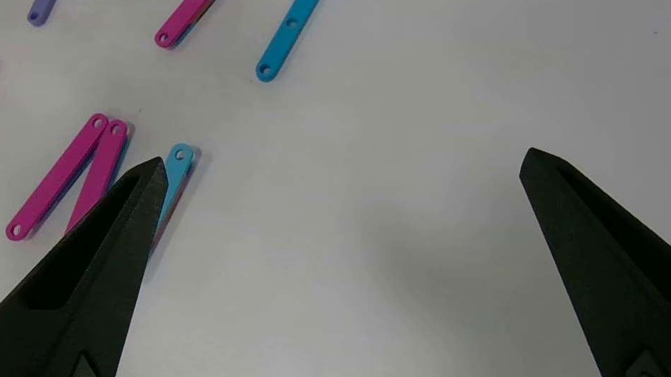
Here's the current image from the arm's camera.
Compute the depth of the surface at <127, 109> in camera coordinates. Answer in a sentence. From where the picture was taken, the surface at <127, 109> is about 40.8 cm away.
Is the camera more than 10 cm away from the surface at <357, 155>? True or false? true
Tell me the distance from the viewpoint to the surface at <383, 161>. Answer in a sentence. The depth at the surface at <383, 161> is 36.2 cm.
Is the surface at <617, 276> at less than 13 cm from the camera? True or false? true
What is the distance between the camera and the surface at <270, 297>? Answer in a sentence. The surface at <270, 297> is at a depth of 33.8 cm.
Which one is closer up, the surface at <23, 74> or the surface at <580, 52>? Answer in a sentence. Out of the surface at <23, 74> and the surface at <580, 52>, closest to the camera is the surface at <580, 52>.
